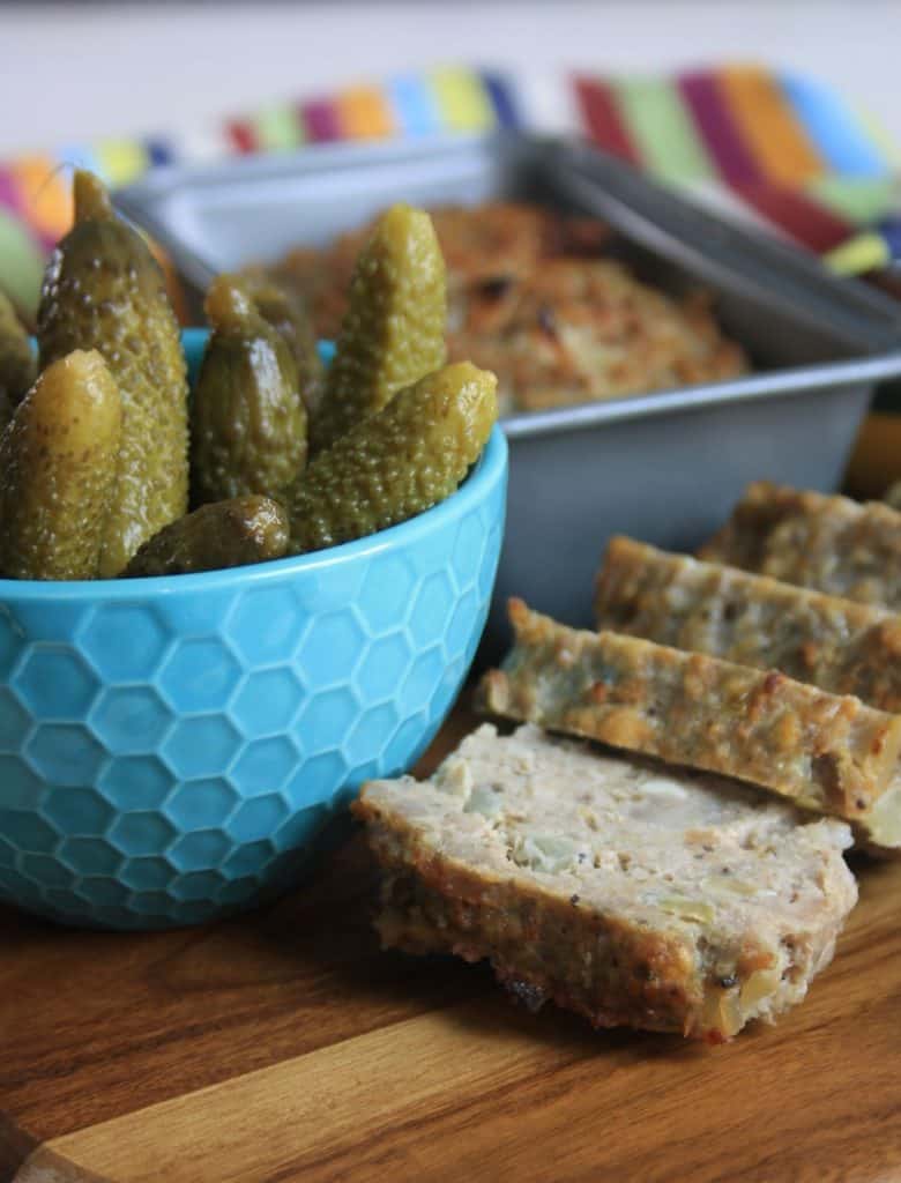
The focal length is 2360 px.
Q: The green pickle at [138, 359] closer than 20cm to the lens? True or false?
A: False.
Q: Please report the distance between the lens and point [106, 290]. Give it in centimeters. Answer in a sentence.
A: I'd estimate 41.9cm.
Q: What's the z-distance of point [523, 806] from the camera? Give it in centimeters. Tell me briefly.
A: About 43.3cm.
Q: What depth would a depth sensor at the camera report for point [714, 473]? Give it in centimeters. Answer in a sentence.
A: I'd say 53.6cm.
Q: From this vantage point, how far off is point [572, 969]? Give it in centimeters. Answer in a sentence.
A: The camera is 40.2cm from point [572, 969].
